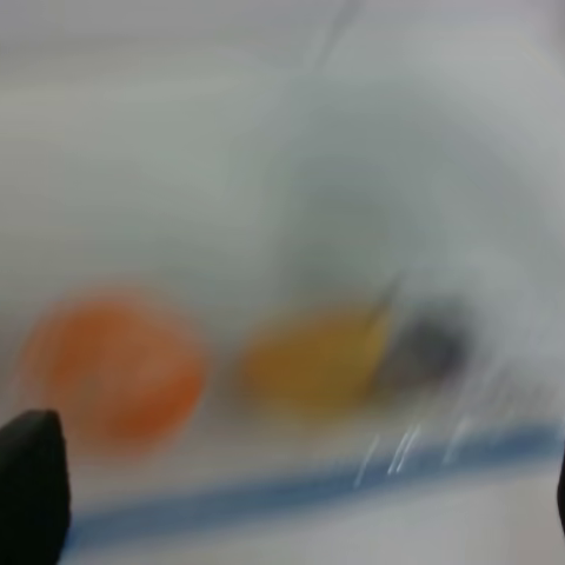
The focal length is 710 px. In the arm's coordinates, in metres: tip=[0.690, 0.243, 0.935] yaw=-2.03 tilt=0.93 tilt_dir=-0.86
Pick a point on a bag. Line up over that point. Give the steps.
Bag: pixel (303, 236)
Going straight down, the gripper lands at: (64, 551)
Gap right in the image ~ 0.112 m
Gap up in the image ~ 0.173 m
Image right, in the arm's axes = (cos(yaw), sin(yaw)) = (cos(-2.03), sin(-2.03)) = (-0.443, -0.896)
Image up, in the arm's axes = (-sin(yaw), cos(yaw)) = (0.896, -0.443)
Move = gap right * image right + gap up * image up = 0.112 * (-0.443, -0.896) + 0.173 * (0.896, -0.443) = (0.105, -0.177) m
Target = tip + move = (0.690, 0.243) + (0.105, -0.177) = (0.795, 0.066) m
Distance to move = sqrt(0.105**2 + (-0.177)**2) = 0.206 m
Lined up before moving (within 0.02 m)? 0.206 >= 0.02, so no
